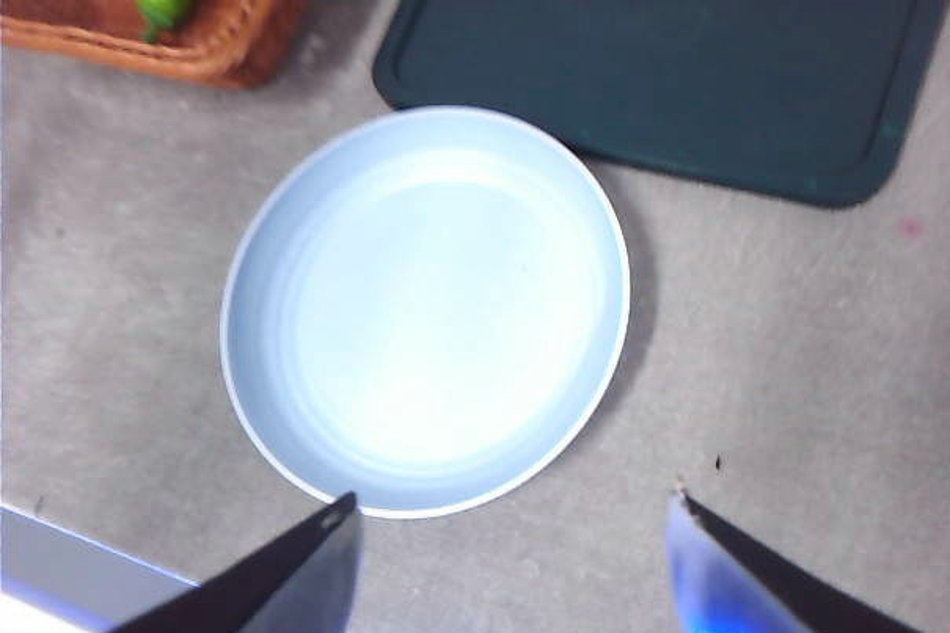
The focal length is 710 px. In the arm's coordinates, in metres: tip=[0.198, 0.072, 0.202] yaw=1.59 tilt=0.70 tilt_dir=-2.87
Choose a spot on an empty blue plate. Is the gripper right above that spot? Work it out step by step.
Empty blue plate: pixel (423, 307)
Spot straight below the gripper: (605, 577)
Error right in the picture ~ -0.089 m
Error up in the picture ~ 0.131 m
Picture right, in the arm's axes = (cos(yaw), sin(yaw)) = (cos(1.59), sin(1.59)) = (-0.019, 1.000)
Picture up, in the arm's axes = (-sin(yaw), cos(yaw)) = (-1.000, -0.019)
Move = error right * picture right + error up * picture up = -0.089 * (-0.019, 1.000) + 0.131 * (-1.000, -0.019) = (-0.129, -0.091) m
Target = tip + move = (0.198, 0.072) + (-0.129, -0.091) = (0.069, -0.019) m
Length of the move = sqrt((-0.129)**2 + (-0.091)**2) = 0.158 m
Lined up (within 0.02 m)? 0.158 >= 0.02, so no
